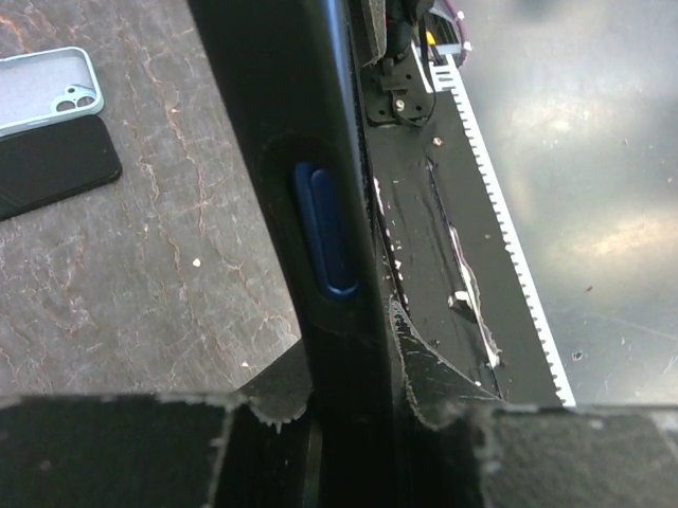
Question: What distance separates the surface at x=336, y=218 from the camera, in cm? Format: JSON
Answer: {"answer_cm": 5.6}

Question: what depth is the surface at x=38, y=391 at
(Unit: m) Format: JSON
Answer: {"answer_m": 0.363}

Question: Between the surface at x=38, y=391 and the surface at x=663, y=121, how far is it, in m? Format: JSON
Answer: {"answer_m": 0.679}

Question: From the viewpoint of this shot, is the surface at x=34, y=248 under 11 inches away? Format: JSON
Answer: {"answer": false}

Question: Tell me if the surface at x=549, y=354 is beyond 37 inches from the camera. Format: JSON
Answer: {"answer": false}

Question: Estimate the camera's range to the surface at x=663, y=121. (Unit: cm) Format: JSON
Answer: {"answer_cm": 50.7}

